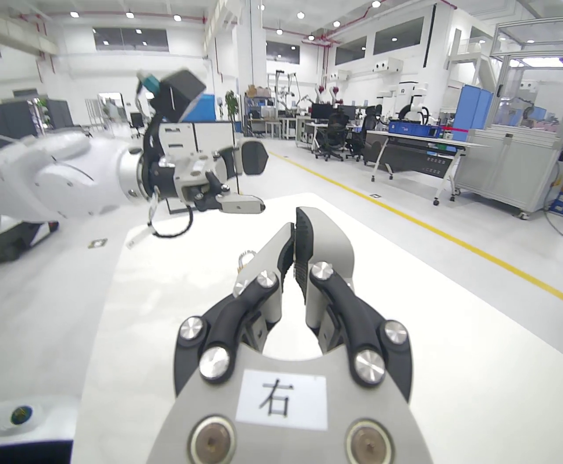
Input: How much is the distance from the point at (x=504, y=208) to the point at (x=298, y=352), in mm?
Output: ~3717 millimeters.
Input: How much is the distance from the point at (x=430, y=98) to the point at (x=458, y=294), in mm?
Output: ~6687 millimeters.
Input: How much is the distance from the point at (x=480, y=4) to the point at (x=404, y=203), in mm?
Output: ~5769 millimeters.
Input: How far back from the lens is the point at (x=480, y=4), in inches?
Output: ~166.1 inches.
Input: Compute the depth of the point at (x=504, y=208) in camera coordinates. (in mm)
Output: ~2659 millimeters.
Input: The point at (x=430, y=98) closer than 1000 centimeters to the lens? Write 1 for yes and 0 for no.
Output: 1
